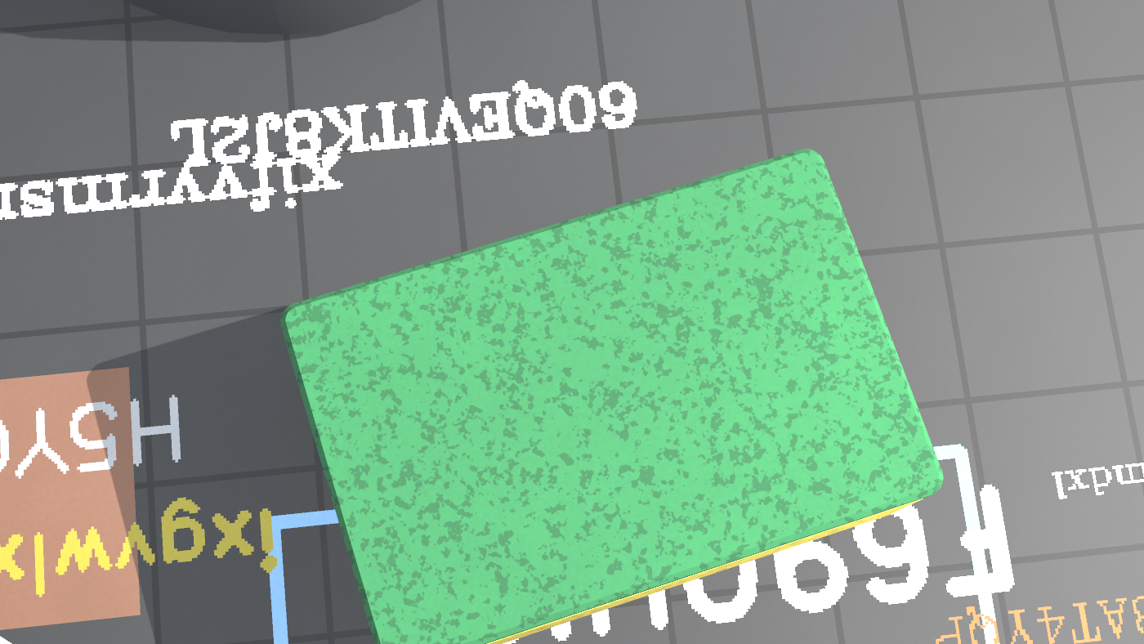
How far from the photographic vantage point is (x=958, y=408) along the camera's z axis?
0.300m

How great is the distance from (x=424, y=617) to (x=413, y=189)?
9.0 centimetres

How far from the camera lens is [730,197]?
0.895 ft

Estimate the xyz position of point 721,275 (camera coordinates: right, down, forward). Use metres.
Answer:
(0.026, -0.008, 0.270)

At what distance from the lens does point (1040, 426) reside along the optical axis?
30.0 centimetres

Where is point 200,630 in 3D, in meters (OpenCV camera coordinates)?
(-0.067, 0.056, 0.285)

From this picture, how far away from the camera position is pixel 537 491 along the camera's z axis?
26.0 centimetres

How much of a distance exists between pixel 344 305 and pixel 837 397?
0.085 metres

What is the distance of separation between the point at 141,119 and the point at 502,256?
0.086m

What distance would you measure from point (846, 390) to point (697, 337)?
0.027 m

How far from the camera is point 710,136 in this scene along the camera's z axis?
1.020ft

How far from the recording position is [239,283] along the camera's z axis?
0.300 meters

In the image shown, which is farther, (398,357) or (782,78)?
(782,78)

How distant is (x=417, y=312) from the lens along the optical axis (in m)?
0.266

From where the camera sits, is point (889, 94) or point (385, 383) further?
point (889, 94)

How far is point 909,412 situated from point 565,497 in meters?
0.060

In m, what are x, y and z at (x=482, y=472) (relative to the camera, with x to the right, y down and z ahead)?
(-0.015, 0.025, 0.260)

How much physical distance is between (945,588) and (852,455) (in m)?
0.045

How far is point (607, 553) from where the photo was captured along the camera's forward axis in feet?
0.846

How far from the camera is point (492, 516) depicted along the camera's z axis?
0.259 metres
